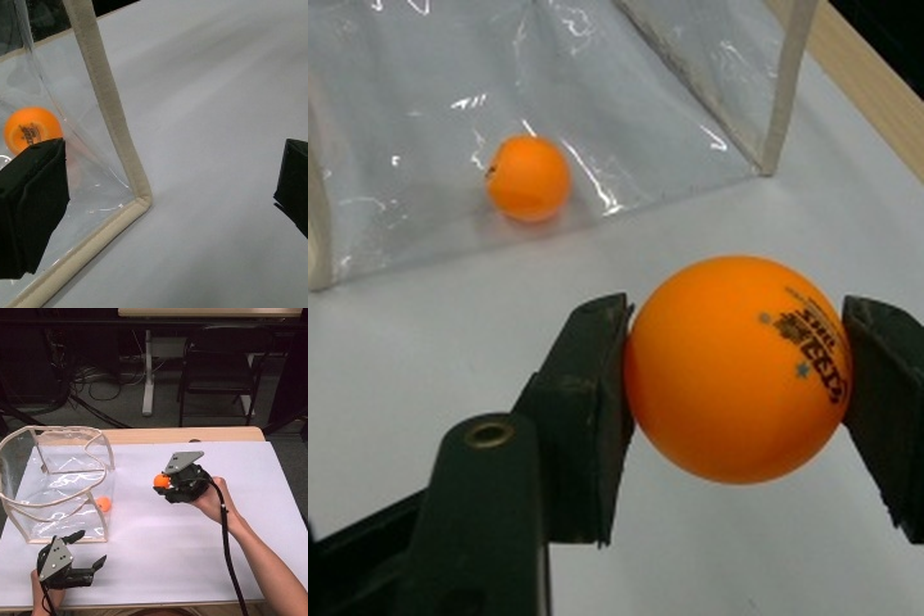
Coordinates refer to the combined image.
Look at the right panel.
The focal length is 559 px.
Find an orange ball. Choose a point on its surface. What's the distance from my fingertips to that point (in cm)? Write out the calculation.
Where the fingertips would meet: pixel (733, 349), depth: about 11.2 cm
Orange ball: pixel (738, 370), depth: about 8.2 cm
Ahead = object depth - fingertip depth = 8.2 - 11.2 = -3.0 cm
Right of the fingertips: about -0.2 cm
Down from the fingertips: about 0.1 cm
Distance = sqrt(ahead^2 + right^2 + down^2) = sqrt((-3.0)^2 + (-0.2)^2 + 0.1^2) = 3.0 cm
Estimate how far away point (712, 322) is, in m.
0.085
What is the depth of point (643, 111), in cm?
34.1
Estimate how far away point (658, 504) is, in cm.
22.2
